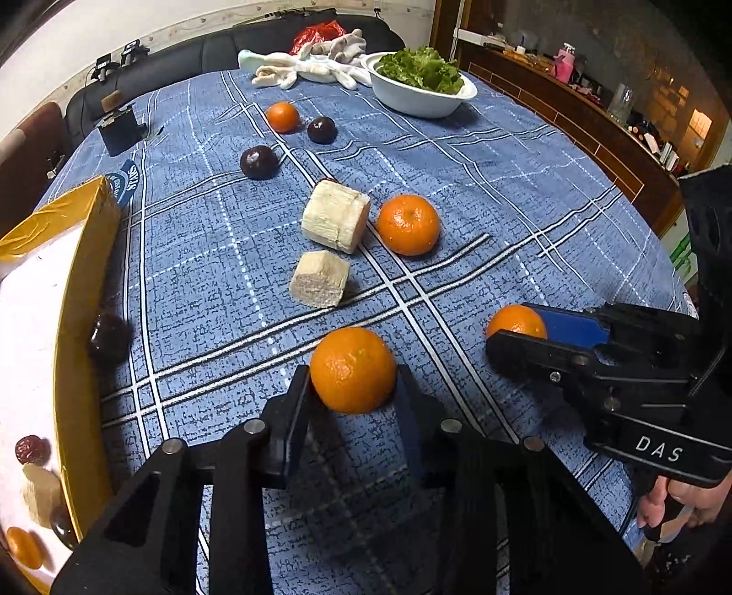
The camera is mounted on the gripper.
Question: Can you tell how much farther the camera is from the blue checked cloth at <457, 182> than from point <143, 410> in cm? Number only.
Answer: 10.0

Question: What's the distance from my viewpoint to point <235, 139> in cm? Number only.
Answer: 23.1

Question: I'm trying to tell which is farther from the camera, point <224, 208> or point <309, 59>.
Answer: point <309, 59>

Question: In terms of distance from the camera, does point <207, 348> exceed point <499, 108>?
Answer: No

Question: i need the depth for point <199, 274>
(in cm) Number only.
Answer: 15.2

